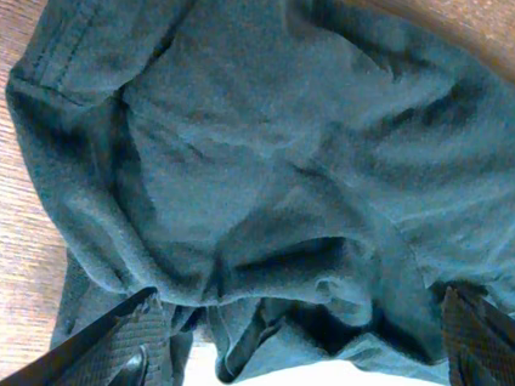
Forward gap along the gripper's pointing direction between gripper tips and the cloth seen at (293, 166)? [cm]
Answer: 9 cm
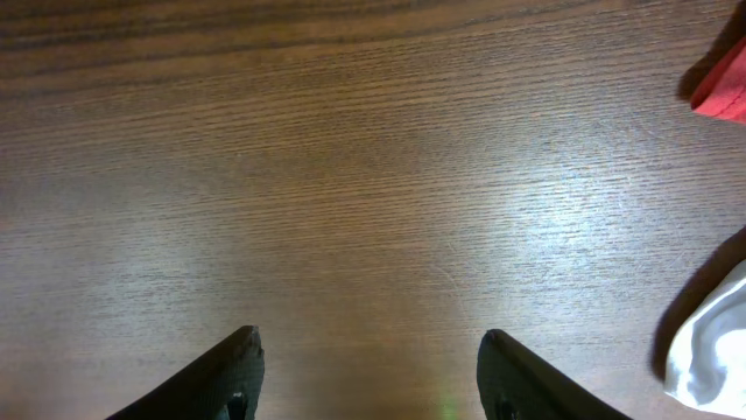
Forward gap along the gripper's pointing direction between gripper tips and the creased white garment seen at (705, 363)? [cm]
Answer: 9 cm
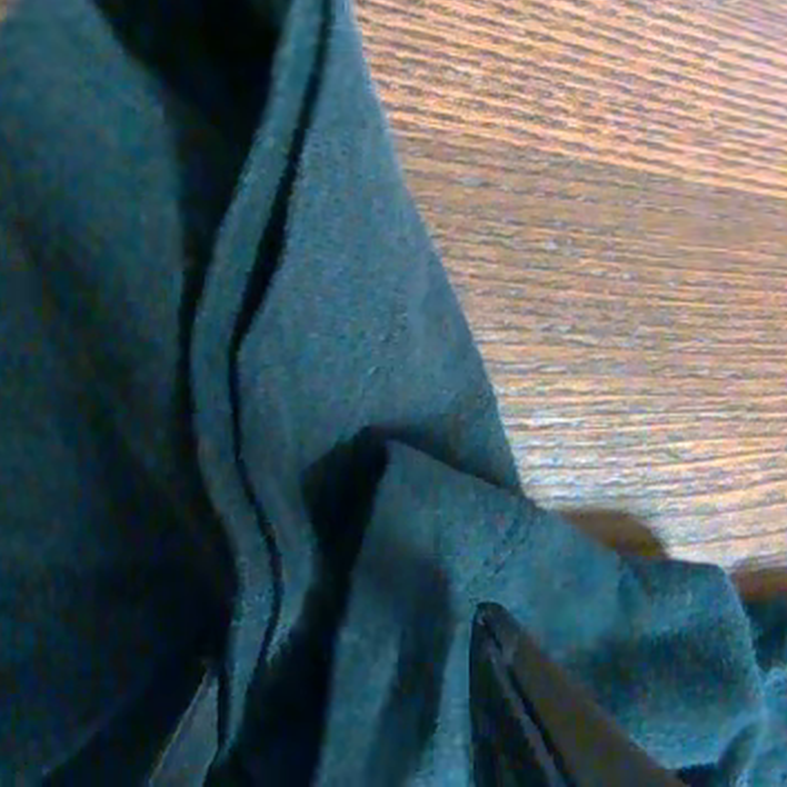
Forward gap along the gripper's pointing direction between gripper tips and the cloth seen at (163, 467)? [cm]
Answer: 1 cm
